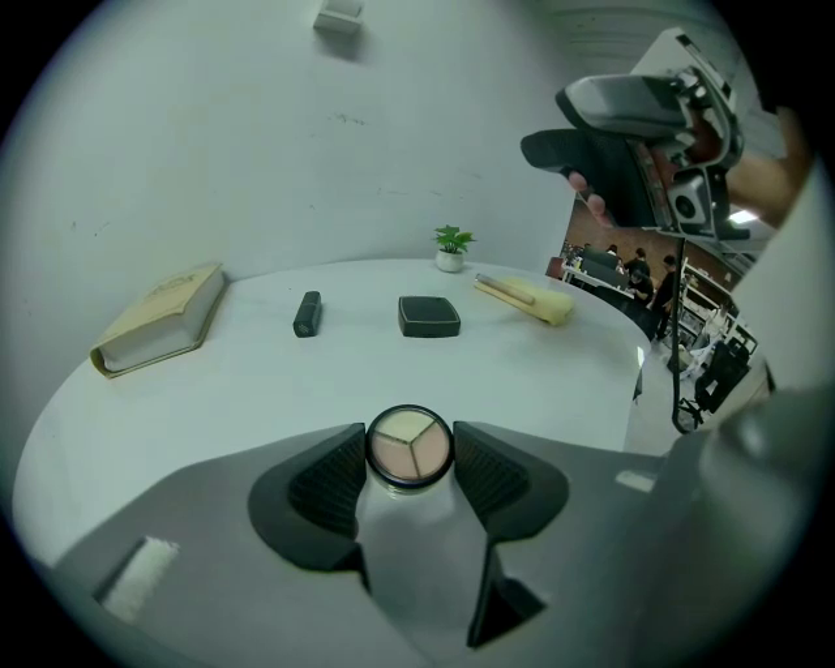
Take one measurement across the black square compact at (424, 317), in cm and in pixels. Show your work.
Actual size ≈ 6.7 cm
Edge pixels: (398, 317), (458, 317)
Apparent size = 458 − 398 = 60 px
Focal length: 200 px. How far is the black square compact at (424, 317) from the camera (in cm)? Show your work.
Distance from the camera = focal length × actual size ÷ apparent size = 200 × 6.7 ÷ 60 = 22.3 cm
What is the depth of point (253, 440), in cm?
9.8
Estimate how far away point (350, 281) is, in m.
0.333
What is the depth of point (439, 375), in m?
0.168
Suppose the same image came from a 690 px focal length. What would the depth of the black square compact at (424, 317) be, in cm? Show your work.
Distance from the camera = focal length × actual size ÷ apparent size = 690 × 6.7 ÷ 60 = 77.0 cm
